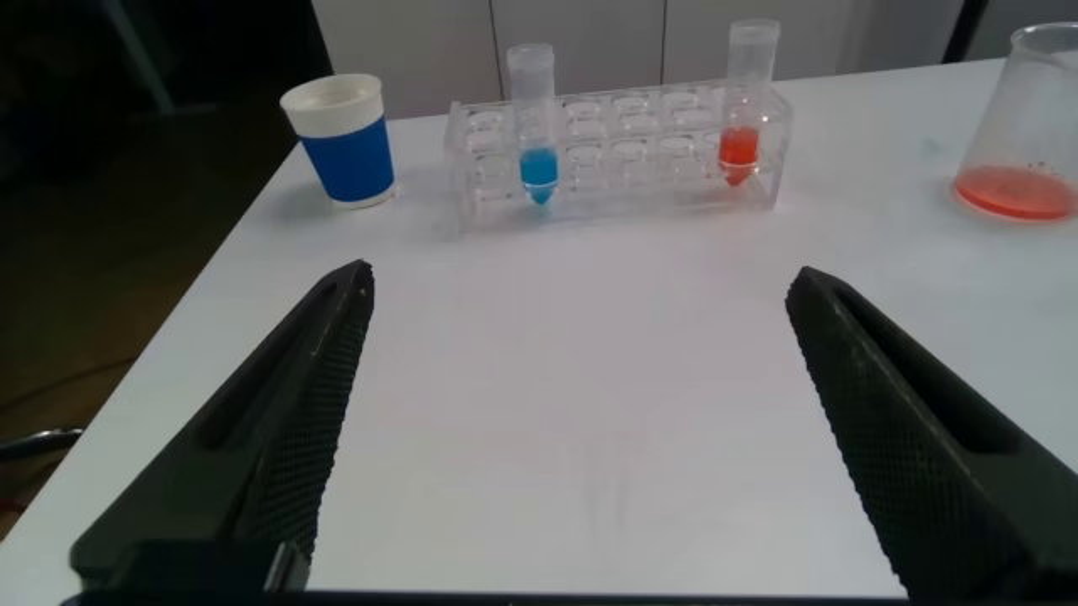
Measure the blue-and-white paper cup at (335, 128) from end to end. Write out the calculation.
Real size ≈ 10.7 cm
Endpoints: (328, 78), (346, 206)
Size in pixels = √((346 − 328)² + (206 − 78)²) = 129 px
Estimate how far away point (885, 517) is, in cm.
8.5
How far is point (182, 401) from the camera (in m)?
0.314
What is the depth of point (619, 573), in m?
0.217
